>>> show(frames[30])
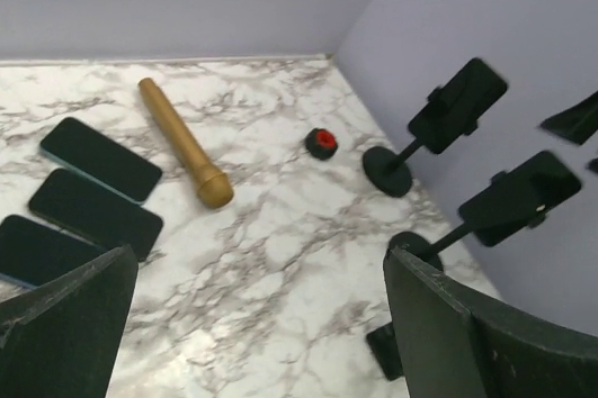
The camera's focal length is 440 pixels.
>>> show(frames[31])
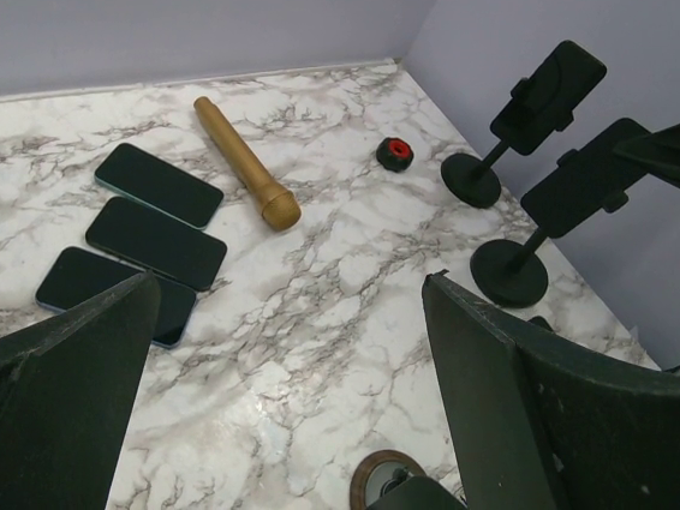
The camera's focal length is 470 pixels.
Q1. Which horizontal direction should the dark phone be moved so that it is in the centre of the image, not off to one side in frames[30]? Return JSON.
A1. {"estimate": "right"}

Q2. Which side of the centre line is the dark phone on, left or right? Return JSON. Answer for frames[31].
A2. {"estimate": "left"}

